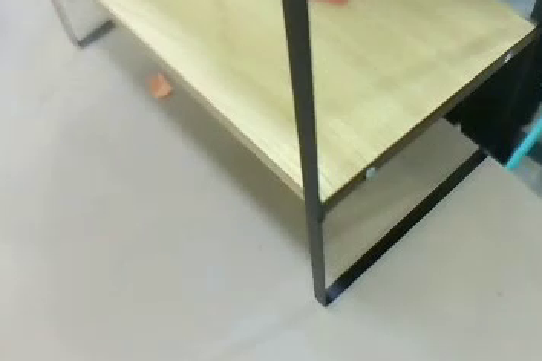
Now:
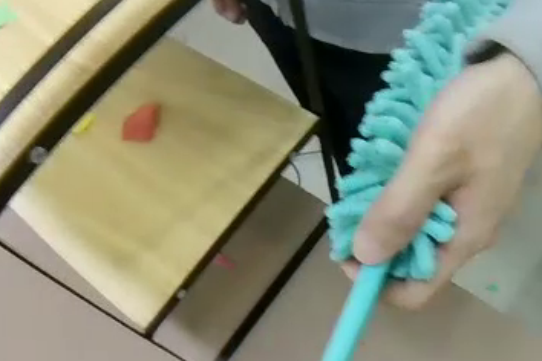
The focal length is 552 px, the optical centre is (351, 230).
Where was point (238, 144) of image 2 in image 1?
[448, 30]
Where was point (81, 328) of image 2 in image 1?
[165, 223]
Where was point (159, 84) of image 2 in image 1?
out of view
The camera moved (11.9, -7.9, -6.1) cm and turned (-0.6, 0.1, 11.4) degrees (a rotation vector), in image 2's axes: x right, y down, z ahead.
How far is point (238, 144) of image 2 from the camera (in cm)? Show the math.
Same point in image 1: (448, 30)
Lens distortion: too large to triangulate
Estimated depth: about 39.7 cm
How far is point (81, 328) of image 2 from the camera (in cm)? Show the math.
Same point in image 1: (165, 223)
Lens distortion: too large to triangulate
Estimated depth: about 51.2 cm
